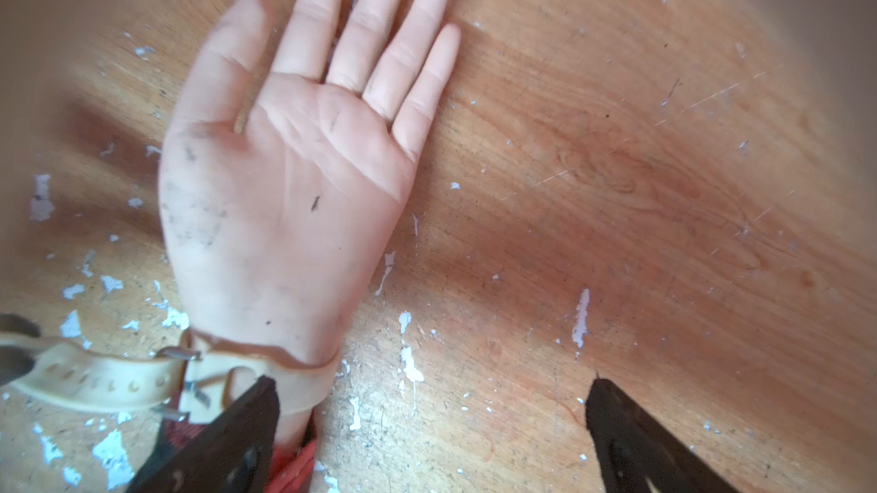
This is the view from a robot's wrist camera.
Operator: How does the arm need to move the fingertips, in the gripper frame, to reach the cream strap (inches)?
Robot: 3.9 in left, 0.4 in up, 0.1 in back
